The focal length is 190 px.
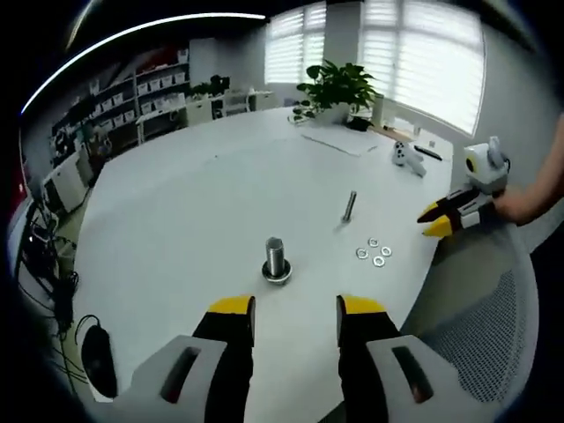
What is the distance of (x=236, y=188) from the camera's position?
1.282ft

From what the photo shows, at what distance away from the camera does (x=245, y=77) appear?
363.1 cm

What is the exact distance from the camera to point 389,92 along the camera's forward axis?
180.7 cm

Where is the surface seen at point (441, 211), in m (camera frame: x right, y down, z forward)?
(0.254, -0.006, 0.244)

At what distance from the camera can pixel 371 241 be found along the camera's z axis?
0.949 feet

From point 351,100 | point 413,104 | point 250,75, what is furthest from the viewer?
point 250,75

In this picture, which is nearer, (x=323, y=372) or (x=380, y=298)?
(x=323, y=372)

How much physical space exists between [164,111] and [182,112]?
384mm

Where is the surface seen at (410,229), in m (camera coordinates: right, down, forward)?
(0.231, 0.030, 0.313)

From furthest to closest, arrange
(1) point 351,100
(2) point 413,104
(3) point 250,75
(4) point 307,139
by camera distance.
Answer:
(3) point 250,75 → (2) point 413,104 → (1) point 351,100 → (4) point 307,139

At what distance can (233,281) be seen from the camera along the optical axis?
0.746 feet

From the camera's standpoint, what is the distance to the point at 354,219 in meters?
0.33

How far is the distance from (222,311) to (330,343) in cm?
15.2

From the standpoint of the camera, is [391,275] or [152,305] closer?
[152,305]

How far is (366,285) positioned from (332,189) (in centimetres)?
23.3

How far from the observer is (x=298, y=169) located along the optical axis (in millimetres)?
464

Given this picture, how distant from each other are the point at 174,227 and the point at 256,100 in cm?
313.5

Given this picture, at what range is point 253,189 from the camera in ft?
1.28

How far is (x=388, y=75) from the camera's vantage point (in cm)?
169.2

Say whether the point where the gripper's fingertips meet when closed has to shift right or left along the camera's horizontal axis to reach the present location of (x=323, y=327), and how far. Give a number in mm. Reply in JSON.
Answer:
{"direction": "right", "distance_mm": 39}

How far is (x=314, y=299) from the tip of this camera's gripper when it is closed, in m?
0.11

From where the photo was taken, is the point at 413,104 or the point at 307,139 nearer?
the point at 307,139

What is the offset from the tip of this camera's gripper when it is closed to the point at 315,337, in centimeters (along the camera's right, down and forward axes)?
(2.8, 8.8, 5.2)

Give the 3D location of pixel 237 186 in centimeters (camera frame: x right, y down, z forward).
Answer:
(-12.1, -6.1, 39.6)

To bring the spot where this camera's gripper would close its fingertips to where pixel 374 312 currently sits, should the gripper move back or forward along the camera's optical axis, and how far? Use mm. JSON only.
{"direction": "back", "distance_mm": 45}

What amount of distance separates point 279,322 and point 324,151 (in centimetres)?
51.7

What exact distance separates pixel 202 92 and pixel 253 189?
3332mm
